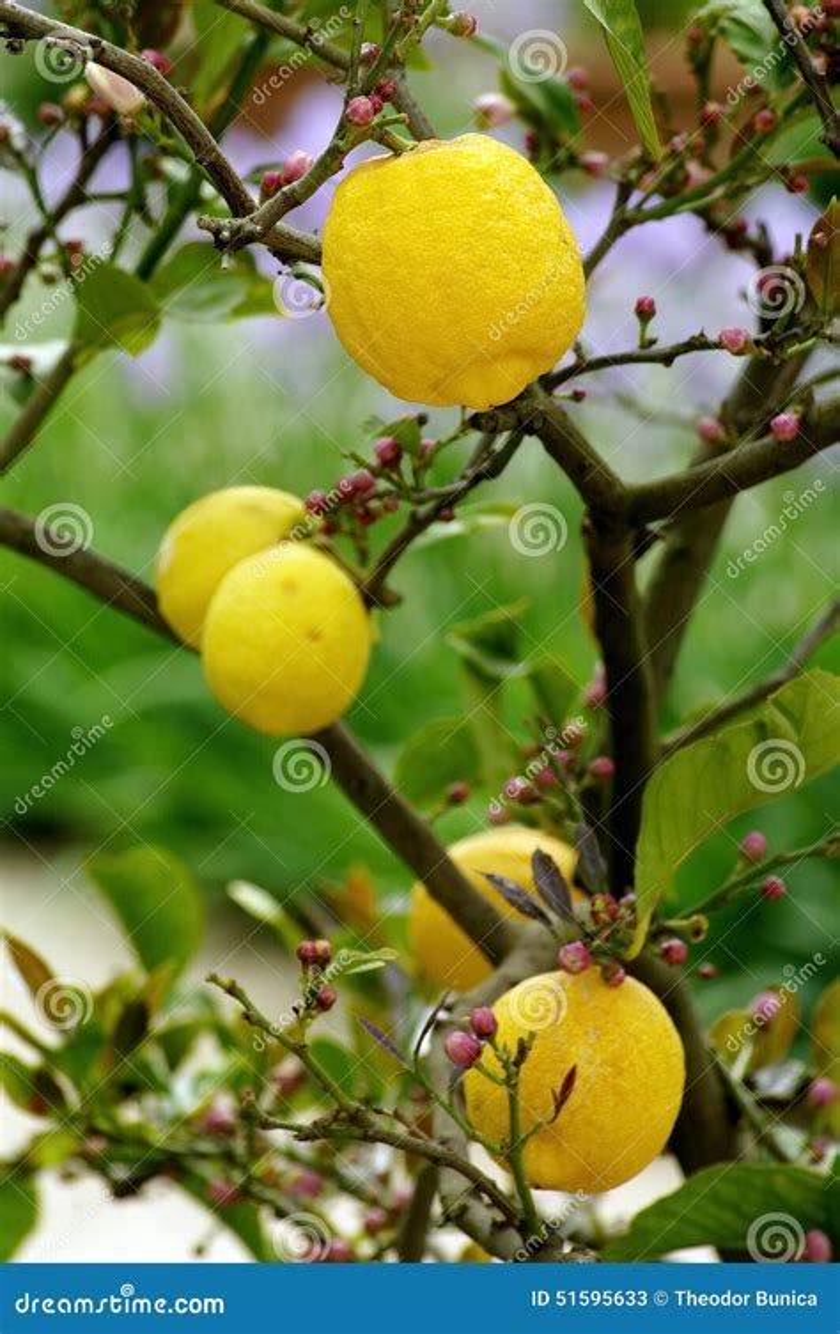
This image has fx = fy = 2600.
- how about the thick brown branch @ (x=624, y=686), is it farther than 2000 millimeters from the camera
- No
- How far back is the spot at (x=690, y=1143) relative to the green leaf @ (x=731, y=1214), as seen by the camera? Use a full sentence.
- Compared with the green leaf @ (x=731, y=1214), the spot at (x=690, y=1143) is farther from the lens by 131 millimeters.
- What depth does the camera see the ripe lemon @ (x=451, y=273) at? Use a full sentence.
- From where the picture was taken, the ripe lemon @ (x=451, y=273) is about 692 millimeters away.
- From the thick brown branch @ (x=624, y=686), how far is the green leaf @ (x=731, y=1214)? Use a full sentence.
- distance from the thick brown branch @ (x=624, y=686) to the green leaf @ (x=731, y=1214) is roughly 178 millimeters
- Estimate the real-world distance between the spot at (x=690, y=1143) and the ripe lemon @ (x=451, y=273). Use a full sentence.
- The distance separating the spot at (x=690, y=1143) and the ripe lemon @ (x=451, y=273) is roughly 371 millimeters.
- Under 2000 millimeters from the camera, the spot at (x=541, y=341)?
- Yes
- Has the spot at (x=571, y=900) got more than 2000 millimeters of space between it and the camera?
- No
